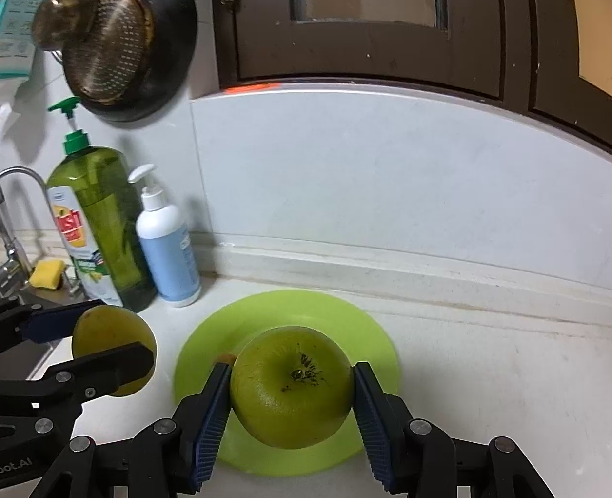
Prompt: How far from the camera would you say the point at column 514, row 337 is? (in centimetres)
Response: 31.0

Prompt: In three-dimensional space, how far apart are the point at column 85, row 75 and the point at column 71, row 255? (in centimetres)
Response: 23.7

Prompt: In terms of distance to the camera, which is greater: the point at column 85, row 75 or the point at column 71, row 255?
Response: point at column 71, row 255

